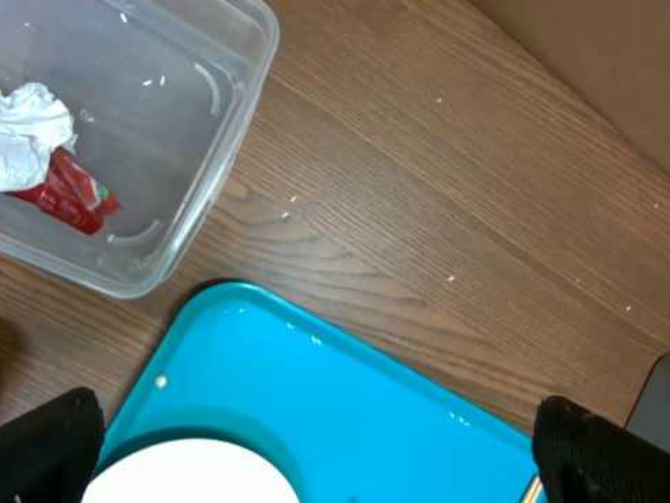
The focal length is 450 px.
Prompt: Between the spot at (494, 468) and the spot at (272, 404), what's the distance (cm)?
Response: Roughly 23.0 centimeters.

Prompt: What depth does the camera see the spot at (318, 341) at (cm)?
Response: Roughly 37.7 centimeters.

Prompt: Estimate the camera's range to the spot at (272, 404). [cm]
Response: Roughly 36.8 centimeters.

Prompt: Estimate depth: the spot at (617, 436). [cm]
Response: Roughly 7.4 centimeters.

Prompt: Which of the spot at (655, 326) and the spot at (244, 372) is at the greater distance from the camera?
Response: The spot at (655, 326).

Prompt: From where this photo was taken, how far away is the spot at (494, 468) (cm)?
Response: Roughly 43.6 centimeters.

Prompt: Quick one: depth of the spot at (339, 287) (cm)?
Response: Roughly 38.5 centimeters.

